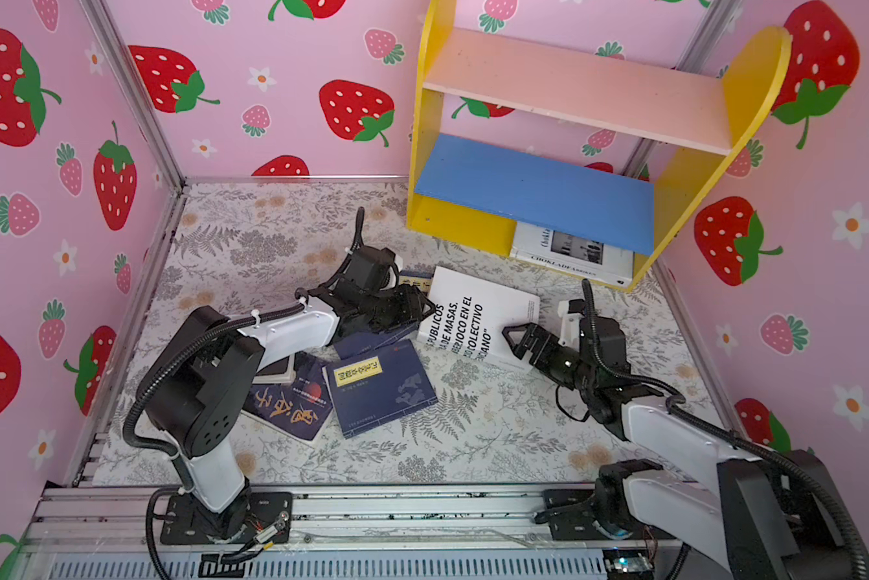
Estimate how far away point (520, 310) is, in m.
0.946
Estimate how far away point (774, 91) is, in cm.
65.7
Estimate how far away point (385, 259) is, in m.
0.746
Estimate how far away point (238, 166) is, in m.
1.253
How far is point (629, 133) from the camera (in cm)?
75.2
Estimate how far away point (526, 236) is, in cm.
106.1
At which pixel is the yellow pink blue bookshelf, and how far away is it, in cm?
(471, 189), 103.8 cm
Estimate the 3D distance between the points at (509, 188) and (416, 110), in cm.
30.3
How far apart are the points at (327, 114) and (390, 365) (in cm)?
59.9
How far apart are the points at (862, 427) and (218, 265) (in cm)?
114.0
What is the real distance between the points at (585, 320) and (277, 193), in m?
0.790
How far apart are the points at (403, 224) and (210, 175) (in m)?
0.549
